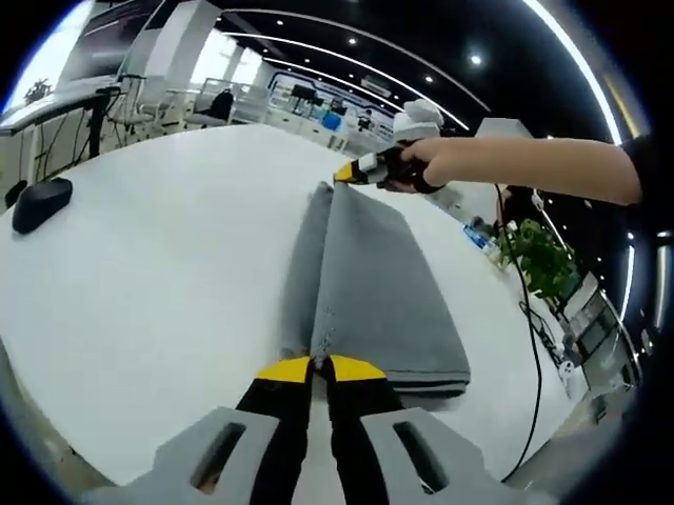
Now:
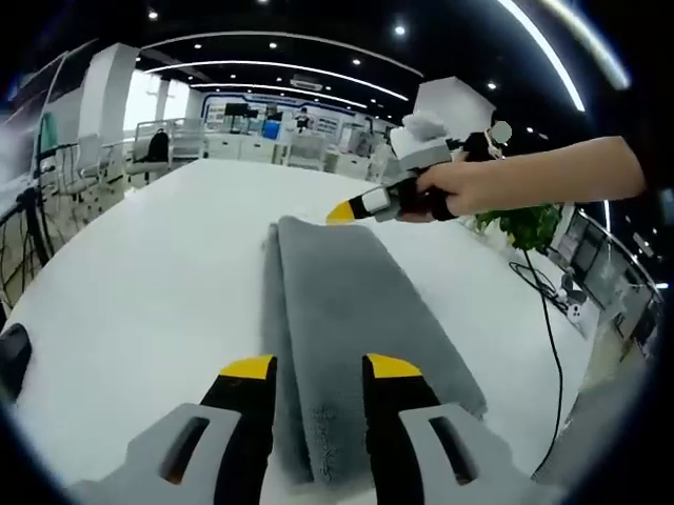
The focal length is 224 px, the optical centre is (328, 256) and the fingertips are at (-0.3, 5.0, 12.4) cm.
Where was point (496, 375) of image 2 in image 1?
[483, 367]
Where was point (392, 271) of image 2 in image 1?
[414, 246]
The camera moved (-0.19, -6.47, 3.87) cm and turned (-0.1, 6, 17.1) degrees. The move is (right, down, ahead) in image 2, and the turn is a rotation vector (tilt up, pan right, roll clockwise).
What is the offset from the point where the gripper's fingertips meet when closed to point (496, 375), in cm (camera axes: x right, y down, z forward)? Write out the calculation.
In image 1: (483, 367)
Lens distortion: too large to triangulate
Depth ≈ 18.7 cm
Right of the camera ≈ 20.7 cm
Down from the camera ≈ 14.7 cm
Offset = (right, down, depth) - fingertips = (20.7, 14.7, 18.7) - (-0.3, 5.0, 12.4) = (21.0, 9.7, 6.3) cm
Between the fingers? no
